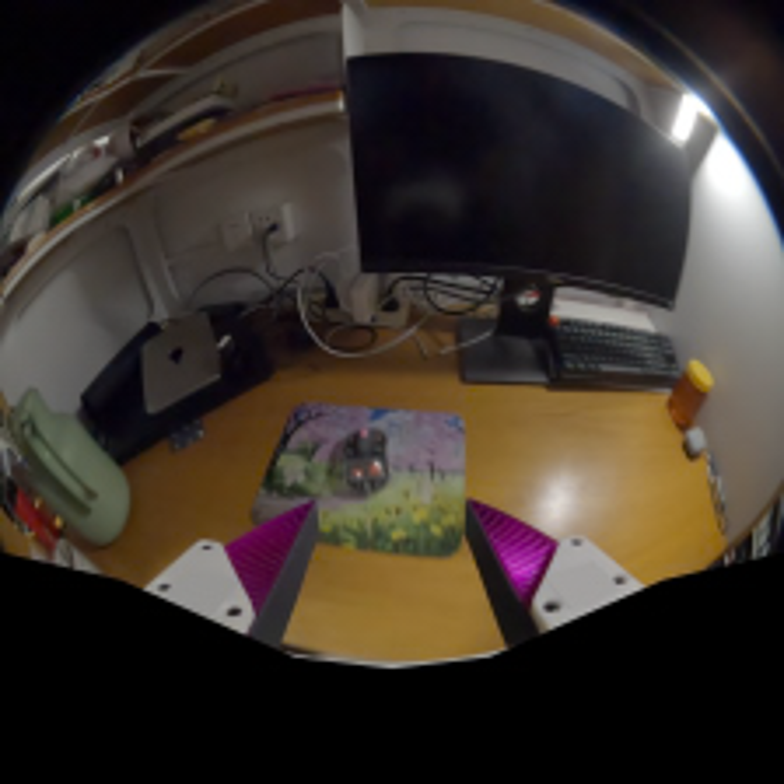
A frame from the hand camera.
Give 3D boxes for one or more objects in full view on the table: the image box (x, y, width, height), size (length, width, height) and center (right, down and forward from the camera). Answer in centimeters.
- colorful mouse pad: [252, 402, 214, 154], [26.4, 20.7, 3.4], [-3.8, 9.3, 38.1] cm

